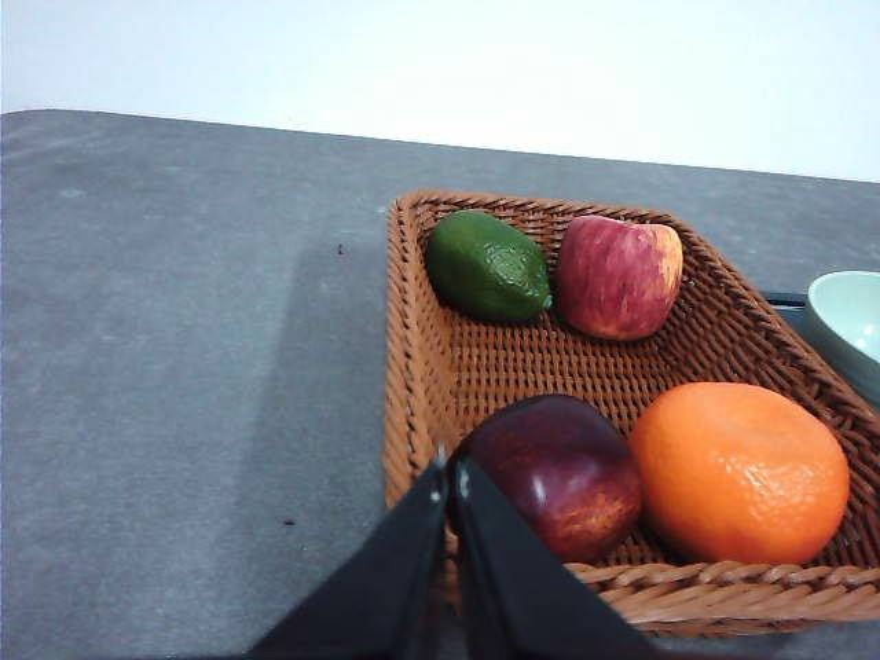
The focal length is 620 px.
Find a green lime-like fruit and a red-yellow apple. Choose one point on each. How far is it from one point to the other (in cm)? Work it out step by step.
Green lime-like fruit: at (487, 268), depth: about 34.8 cm
Red-yellow apple: at (619, 268), depth: about 33.5 cm
Difference across the image: about 7.0 cm
Depth difference = 34.8 - 33.5 = 1.3 cm
Straight-line distance = sqrt(difference across the image^2 + depth difference^2) = sqrt(7.0^2 + 1.3^2) = 7.1 cm
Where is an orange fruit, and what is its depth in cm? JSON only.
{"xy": [744, 473], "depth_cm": 21.1}
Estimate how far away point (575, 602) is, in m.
0.08
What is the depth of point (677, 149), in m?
0.74
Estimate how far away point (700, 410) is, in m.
0.23
